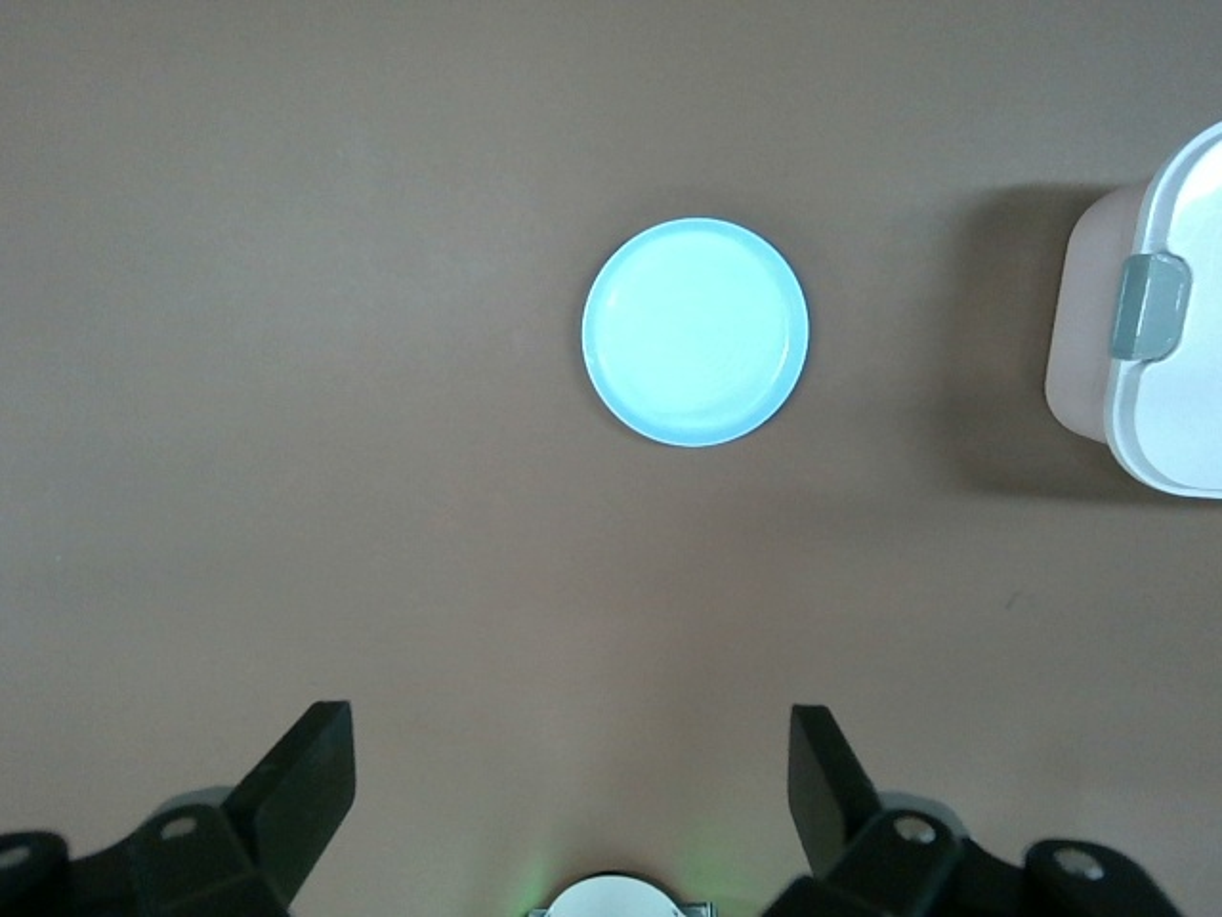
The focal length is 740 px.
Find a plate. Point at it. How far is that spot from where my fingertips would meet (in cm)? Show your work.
Where the fingertips would meet: pixel (570, 746), depth: about 16.4 cm
Plate: pixel (694, 325), depth: about 61.3 cm
Ahead = object depth - fingertip depth = 61.3 - 16.4 = 44.9 cm
Right of the fingertips: about 7.4 cm
Down from the fingertips: about -17.9 cm
Total distance = sqrt(ahead^2 + right^2 + down^2) = sqrt(44.9^2 + 7.4^2 + (-17.9)^2) = 48.9 cm
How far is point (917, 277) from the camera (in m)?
0.606
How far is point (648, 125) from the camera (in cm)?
59.2
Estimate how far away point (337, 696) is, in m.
0.703
